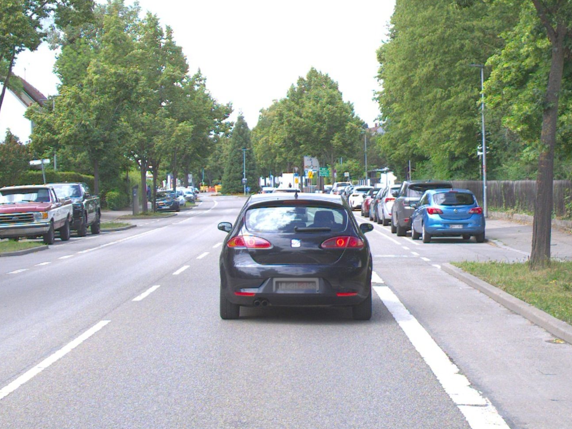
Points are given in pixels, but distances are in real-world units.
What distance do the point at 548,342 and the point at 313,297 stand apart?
8.55ft

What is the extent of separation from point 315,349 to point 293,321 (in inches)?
109

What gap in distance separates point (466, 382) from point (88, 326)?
18.8ft

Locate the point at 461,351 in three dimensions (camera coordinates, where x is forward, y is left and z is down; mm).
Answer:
(14213, -1638, 1272)

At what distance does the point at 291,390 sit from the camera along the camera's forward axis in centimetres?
1145

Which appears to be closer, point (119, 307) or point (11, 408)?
point (11, 408)

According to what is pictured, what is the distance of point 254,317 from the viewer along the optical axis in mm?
17466

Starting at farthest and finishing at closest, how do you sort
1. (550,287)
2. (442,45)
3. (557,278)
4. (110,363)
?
(442,45) > (557,278) > (550,287) > (110,363)

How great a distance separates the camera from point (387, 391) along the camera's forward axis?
1143cm

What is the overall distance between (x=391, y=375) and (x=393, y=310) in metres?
6.45

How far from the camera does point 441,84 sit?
222ft

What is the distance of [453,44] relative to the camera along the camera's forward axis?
6402cm

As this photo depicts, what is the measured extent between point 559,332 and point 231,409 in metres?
6.44

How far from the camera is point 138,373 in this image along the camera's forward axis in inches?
483

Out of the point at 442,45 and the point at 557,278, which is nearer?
the point at 557,278

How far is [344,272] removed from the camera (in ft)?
53.9

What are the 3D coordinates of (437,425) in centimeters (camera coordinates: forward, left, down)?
(977, -98, 135)

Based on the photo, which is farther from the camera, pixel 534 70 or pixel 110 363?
pixel 534 70

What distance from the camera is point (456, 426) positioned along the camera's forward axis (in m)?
9.72

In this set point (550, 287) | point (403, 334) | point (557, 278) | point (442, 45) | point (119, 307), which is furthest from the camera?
point (442, 45)

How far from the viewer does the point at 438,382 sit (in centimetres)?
1195

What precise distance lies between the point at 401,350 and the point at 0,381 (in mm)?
4039

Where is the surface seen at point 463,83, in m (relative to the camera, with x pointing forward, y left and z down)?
(65.99, -7.73, -5.67)
